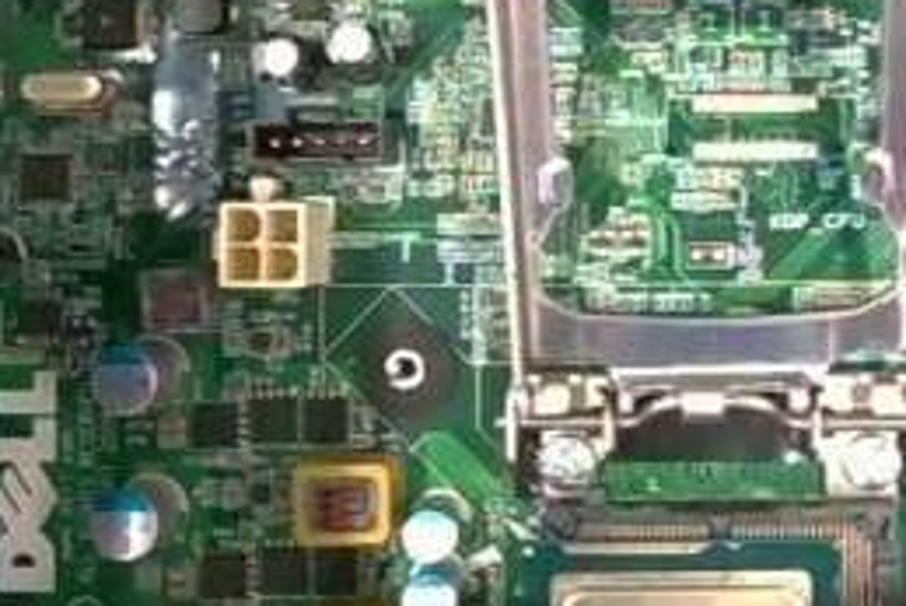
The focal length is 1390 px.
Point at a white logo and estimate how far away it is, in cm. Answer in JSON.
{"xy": [22, 502], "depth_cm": 16.7}
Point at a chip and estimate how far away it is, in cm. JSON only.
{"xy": [47, 173], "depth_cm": 16.9}
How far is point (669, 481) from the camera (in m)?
0.166
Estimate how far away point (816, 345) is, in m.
0.162
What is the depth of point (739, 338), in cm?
16.2
